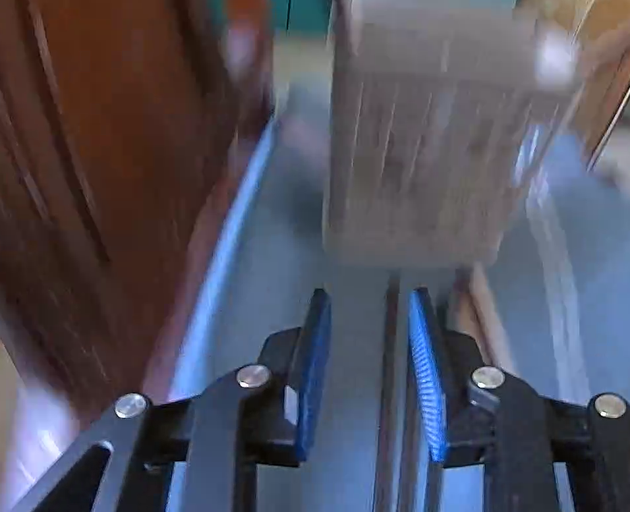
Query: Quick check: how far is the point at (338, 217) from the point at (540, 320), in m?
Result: 0.155 m
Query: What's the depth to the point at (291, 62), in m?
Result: 1.267 m
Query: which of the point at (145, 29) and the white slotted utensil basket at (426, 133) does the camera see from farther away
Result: the white slotted utensil basket at (426, 133)
